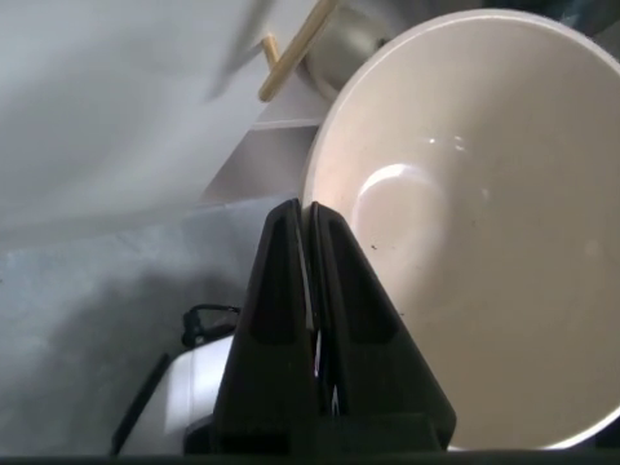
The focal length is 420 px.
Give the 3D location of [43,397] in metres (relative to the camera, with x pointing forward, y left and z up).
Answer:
(0.637, 0.430, -0.266)

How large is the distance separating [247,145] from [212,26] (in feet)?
1.773

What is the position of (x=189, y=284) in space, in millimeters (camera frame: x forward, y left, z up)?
(806, 237, -102)

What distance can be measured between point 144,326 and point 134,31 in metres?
0.615

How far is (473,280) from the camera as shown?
215mm

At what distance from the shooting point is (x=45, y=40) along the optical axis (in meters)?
0.221

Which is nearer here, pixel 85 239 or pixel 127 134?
pixel 127 134

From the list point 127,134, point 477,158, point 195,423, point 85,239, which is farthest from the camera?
point 85,239

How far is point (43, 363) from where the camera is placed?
64.7 centimetres

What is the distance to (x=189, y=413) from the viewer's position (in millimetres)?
522

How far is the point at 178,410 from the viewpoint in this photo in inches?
20.40

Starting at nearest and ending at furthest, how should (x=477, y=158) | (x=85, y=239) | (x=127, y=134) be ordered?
(x=477, y=158)
(x=127, y=134)
(x=85, y=239)

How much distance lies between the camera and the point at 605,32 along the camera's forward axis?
512mm

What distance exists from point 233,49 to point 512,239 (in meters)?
0.214

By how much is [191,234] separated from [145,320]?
0.192 m

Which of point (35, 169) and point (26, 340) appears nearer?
point (35, 169)

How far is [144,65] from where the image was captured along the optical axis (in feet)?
0.889

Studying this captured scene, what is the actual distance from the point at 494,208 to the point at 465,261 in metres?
0.029

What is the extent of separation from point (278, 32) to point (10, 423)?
69.6 centimetres

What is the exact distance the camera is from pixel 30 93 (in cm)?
25.9

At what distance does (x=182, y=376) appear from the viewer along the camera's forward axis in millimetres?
532

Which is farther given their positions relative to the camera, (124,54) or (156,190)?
(156,190)

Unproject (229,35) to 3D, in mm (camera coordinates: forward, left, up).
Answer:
(273, 53, 129)
